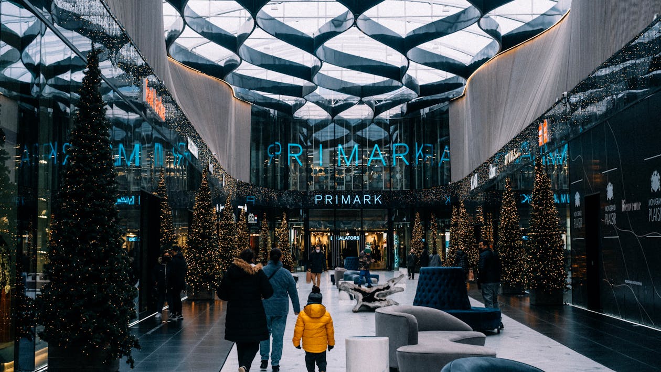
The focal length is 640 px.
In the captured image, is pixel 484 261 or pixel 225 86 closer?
pixel 484 261

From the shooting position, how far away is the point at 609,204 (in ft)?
42.1

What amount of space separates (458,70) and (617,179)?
45.9 ft

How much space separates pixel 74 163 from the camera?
7.12 metres

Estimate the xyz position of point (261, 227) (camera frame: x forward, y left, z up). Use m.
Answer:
(37.53, 4.06, -2.47)

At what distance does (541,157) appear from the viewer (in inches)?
671

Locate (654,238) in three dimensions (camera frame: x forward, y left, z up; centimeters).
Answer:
(1058, -538, -88)

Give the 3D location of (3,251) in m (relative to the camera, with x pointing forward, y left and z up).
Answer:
(6.41, 3.29, -0.66)

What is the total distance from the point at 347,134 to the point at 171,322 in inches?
1105

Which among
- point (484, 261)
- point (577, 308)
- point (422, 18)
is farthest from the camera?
point (422, 18)

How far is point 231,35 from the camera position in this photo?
21.6 metres

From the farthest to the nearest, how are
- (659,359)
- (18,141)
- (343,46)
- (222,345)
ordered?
(343,46) → (222,345) → (659,359) → (18,141)

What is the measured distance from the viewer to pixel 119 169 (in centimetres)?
1095

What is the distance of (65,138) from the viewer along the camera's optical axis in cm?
802

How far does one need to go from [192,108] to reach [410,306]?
16.4 metres

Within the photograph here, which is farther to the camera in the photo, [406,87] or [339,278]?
[406,87]

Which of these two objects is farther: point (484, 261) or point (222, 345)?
point (484, 261)

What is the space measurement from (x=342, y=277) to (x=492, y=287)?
1059 centimetres

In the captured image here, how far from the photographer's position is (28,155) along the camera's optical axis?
6930 mm

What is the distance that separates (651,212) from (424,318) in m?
5.07

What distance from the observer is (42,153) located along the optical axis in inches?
288

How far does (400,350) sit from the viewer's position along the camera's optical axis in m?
6.41

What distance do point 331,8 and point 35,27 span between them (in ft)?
47.4
